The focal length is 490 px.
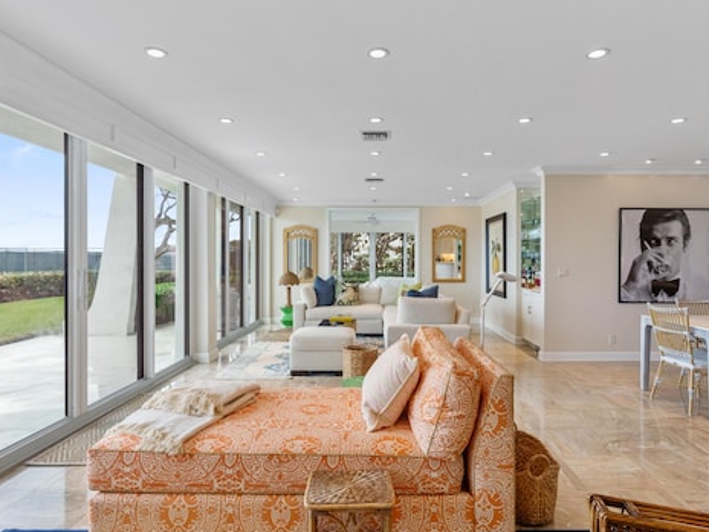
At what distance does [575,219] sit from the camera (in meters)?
6.24

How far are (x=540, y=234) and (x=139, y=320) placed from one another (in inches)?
205

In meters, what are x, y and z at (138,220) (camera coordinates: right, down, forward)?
(-2.12, -0.45, 4.89)

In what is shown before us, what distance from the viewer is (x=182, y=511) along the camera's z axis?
211 centimetres

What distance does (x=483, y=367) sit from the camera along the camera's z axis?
89.6 inches

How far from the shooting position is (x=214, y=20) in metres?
2.48

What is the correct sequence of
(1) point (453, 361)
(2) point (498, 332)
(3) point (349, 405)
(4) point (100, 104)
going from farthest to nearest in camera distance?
(2) point (498, 332) → (4) point (100, 104) → (3) point (349, 405) → (1) point (453, 361)

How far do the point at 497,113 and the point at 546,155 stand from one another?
73.3 inches

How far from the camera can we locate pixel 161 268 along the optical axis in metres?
5.51

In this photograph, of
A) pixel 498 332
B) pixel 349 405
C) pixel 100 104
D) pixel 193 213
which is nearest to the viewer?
pixel 349 405

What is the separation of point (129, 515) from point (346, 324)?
5363mm

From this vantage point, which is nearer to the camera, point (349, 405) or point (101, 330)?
point (349, 405)

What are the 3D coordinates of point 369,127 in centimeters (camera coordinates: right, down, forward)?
(14, -126, 443)

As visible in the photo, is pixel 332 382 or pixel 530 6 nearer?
pixel 530 6

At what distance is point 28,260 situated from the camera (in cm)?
340

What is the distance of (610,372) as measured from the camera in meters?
5.60

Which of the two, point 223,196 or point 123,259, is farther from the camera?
point 223,196

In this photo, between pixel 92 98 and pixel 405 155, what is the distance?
10.5ft

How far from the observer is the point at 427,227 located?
10.4 meters

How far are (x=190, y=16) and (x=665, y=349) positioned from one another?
4.78 metres

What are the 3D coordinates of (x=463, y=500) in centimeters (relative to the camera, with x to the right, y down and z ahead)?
(47, 101, 207)

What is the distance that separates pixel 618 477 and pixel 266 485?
2.15m

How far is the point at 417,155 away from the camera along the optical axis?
561 cm
